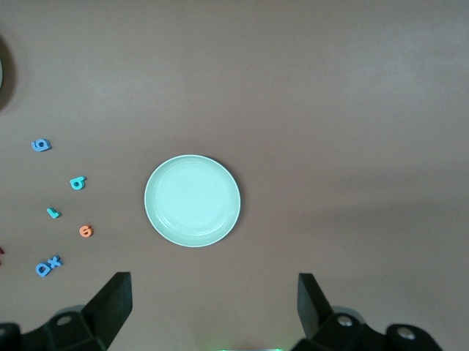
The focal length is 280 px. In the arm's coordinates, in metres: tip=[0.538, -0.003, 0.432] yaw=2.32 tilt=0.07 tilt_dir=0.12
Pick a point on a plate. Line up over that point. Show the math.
Plate: at (193, 197)
Where the gripper would land: (238, 168)
Gap right in the image ~ -0.095 m
Gap up in the image ~ -0.061 m
Image right, in the arm's axes = (cos(yaw), sin(yaw)) = (cos(2.32), sin(2.32)) = (-0.681, 0.732)
Image up, in the arm's axes = (-sin(yaw), cos(yaw)) = (-0.732, -0.681)
Move = gap right * image right + gap up * image up = -0.095 * (-0.681, 0.732) + (-0.061) * (-0.732, -0.681) = (0.109, -0.028) m
Target = tip + move = (0.538, -0.003) + (0.109, -0.028) = (0.647, -0.031) m
Distance to move = sqrt(0.109**2 + (-0.028)**2) = 0.113 m
Lined up to begin with (within 0.02 m)? 0.113 >= 0.02, so no
